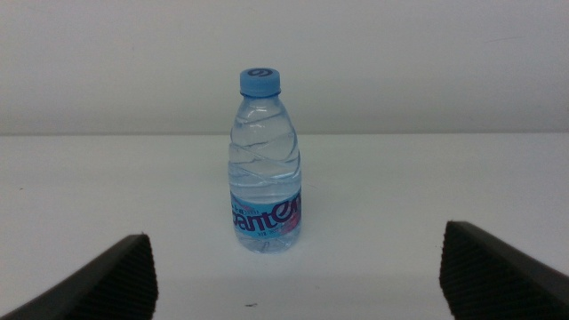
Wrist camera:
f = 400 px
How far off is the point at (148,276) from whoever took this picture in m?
0.119 m
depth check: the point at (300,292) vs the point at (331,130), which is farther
The point at (331,130)
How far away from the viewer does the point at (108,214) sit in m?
0.426 m
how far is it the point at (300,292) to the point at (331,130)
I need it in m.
0.341 m
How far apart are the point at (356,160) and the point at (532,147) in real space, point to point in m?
0.244 m
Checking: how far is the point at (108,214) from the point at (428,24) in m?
0.469 m
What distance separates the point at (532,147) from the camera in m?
0.547 m
